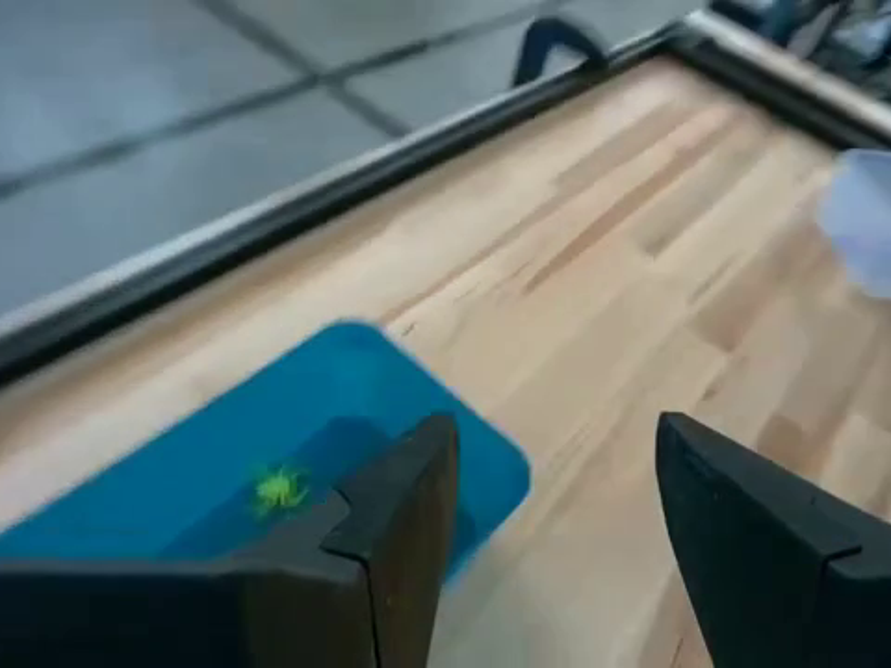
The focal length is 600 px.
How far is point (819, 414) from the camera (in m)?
0.414
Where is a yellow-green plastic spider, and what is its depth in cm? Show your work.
Pixel: (279, 492)
Endpoints: (254, 496), (298, 484)
Span in pixels = sqrt((298 - 254)^2 + (496 - 484)^2) = 46 px
True span: about 2.2 cm
Depth = focal length * true span / span in pixels = 600 * 2.2 / 46 = 28.7 cm
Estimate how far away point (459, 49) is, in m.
2.551
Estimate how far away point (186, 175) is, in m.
1.764
